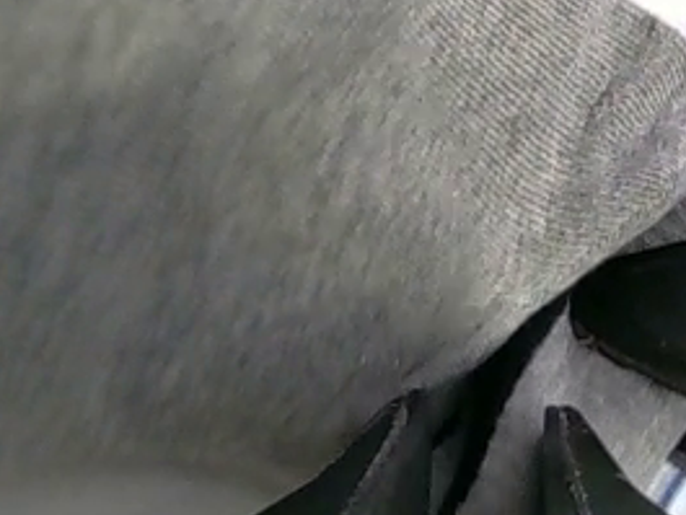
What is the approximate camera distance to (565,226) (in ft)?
0.53

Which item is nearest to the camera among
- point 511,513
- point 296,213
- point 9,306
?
point 9,306

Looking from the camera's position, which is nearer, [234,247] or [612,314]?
[234,247]

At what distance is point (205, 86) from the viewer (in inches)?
4.02

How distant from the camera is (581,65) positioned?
0.494 feet

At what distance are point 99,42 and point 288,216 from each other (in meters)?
0.03

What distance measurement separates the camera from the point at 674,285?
0.16 m

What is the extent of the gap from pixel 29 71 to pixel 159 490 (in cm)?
5.4

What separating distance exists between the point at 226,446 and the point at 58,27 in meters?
0.06

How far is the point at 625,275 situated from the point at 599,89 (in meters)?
0.03

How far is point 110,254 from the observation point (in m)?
0.10

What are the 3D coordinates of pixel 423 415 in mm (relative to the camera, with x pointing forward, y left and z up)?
(149, -12, -23)

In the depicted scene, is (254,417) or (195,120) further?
(254,417)

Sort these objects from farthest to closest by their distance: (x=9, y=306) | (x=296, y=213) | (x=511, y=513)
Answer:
(x=511, y=513) → (x=296, y=213) → (x=9, y=306)

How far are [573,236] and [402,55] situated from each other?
0.05 m

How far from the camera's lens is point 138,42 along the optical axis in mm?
94

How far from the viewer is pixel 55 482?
4.21 inches

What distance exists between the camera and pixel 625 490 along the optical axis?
4.04 inches

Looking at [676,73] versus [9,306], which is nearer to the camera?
[9,306]

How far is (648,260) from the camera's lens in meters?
0.17

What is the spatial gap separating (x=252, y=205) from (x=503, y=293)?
2.24 inches

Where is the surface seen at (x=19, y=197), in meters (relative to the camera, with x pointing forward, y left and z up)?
(0.090, 0.026, 0.005)

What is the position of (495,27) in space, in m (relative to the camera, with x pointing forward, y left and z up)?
(0.136, -0.021, 0.031)
